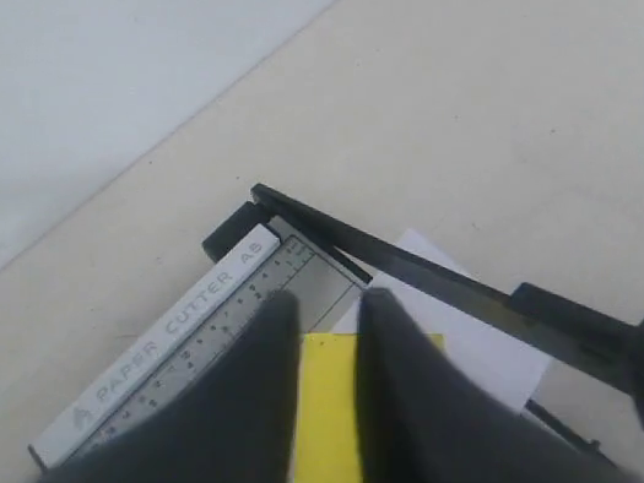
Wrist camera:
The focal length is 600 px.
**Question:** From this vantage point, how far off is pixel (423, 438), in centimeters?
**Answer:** 6.8 cm.

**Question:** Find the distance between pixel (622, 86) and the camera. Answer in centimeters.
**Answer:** 41.6 cm.

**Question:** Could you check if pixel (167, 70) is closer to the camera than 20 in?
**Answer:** Yes.

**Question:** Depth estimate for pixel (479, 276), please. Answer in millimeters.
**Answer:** 362 mm.

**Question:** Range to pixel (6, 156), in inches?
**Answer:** 14.5 in.

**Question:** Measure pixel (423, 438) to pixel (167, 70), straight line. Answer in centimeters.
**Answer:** 39.4 cm.

